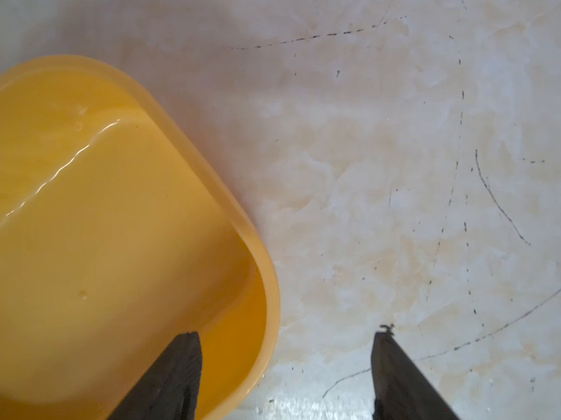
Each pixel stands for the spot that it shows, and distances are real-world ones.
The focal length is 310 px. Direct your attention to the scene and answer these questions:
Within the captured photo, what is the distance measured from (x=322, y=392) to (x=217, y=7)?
23.0 cm

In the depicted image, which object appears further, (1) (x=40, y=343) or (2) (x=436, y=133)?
(1) (x=40, y=343)

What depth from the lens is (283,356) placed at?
204mm

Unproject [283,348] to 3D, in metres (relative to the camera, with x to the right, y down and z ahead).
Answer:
(0.002, 0.079, 0.203)

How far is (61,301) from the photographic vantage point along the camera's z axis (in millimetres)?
201

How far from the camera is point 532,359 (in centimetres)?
20.0

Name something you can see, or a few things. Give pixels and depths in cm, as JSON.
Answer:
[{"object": "storage box", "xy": [271, 277], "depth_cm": 12.9}]

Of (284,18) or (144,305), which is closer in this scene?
(284,18)

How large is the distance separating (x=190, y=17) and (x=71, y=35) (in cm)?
7.3

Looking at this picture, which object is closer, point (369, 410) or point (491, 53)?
point (491, 53)

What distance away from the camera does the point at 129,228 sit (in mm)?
192

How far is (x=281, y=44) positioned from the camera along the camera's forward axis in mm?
175

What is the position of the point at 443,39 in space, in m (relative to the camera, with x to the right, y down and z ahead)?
(0.095, -0.094, 0.174)

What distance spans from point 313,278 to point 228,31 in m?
0.148

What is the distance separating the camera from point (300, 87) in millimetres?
179

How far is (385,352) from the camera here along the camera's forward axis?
88 millimetres

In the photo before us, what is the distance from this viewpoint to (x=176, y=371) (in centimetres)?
8.3

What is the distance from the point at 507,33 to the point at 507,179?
0.080 meters
